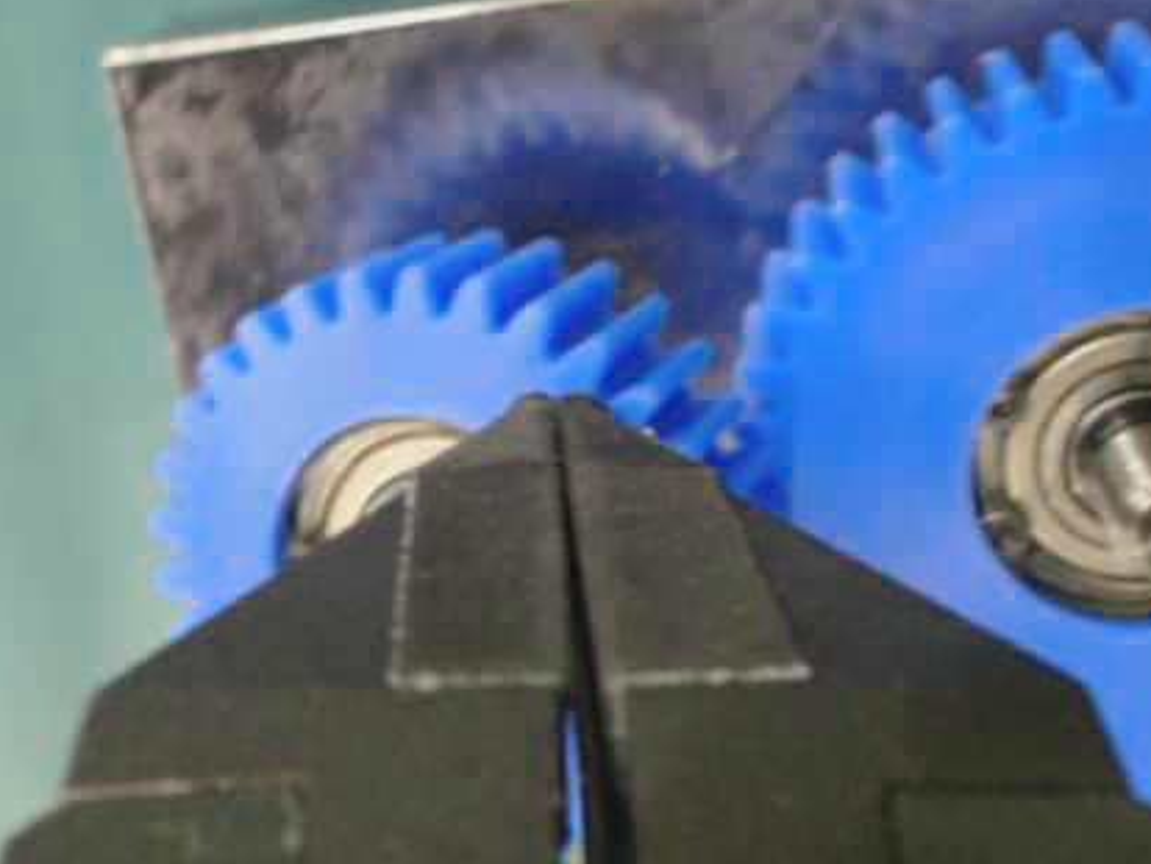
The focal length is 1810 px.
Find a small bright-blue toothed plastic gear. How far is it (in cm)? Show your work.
Pixel: (435, 329)
Endpoints: (164, 478), (662, 312)
Apparent size = sqrt((662 - 164)**2 + (478 - 312)**2) = 525 px
Real size ~ 5.7 cm
Distance from the camera = focal length * real size / apparent size = 1810 * 5.7 / 525 = 19.7 cm
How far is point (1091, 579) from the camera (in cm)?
18.4
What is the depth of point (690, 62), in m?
0.208
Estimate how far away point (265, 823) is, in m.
0.084
